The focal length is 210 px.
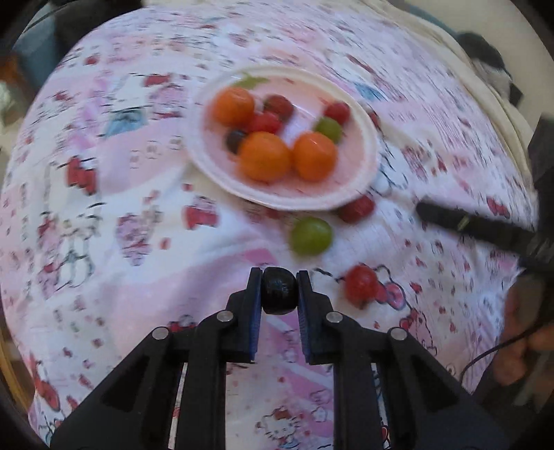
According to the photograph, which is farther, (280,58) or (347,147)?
(280,58)

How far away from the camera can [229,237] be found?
6.03 inches

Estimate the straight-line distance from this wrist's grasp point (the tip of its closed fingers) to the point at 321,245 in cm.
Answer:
5.0

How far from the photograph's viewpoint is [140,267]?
132 millimetres

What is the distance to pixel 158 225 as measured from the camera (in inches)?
5.92

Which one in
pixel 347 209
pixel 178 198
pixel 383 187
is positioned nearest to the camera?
pixel 178 198

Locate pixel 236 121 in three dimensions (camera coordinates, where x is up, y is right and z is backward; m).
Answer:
(0.098, -0.040, -0.187)

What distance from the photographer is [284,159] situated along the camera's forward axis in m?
0.173

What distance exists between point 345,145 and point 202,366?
0.233 m

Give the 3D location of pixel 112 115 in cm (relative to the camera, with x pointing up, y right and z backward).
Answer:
(12.0, -18.7, -16.3)

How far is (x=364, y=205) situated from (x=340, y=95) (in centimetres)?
14.7

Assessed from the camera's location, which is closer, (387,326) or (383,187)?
(387,326)

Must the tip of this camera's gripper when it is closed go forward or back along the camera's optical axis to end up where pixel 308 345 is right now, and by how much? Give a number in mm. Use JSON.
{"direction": "back", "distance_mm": 61}

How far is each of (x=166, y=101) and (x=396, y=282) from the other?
0.980 ft

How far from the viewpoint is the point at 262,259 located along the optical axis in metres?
0.163

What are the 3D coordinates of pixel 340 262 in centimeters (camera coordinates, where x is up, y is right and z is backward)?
(-3.4, 5.3, -17.6)

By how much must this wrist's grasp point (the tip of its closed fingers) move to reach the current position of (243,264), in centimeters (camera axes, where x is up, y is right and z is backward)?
(0.3, -2.6, -2.6)

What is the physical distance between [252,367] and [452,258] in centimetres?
23.8

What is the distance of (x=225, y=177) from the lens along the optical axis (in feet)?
0.535

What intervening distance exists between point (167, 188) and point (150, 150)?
4.9cm

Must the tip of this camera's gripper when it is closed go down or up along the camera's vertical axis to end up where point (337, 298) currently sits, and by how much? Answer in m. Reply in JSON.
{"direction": "down", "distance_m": 0.028}

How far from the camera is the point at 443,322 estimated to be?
0.148 m

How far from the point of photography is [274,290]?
10.6 cm

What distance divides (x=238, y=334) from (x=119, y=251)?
0.131 metres

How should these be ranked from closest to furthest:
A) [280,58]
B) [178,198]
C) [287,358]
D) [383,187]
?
1. [287,358]
2. [178,198]
3. [383,187]
4. [280,58]

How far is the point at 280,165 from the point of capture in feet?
0.568

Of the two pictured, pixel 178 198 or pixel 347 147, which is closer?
pixel 178 198
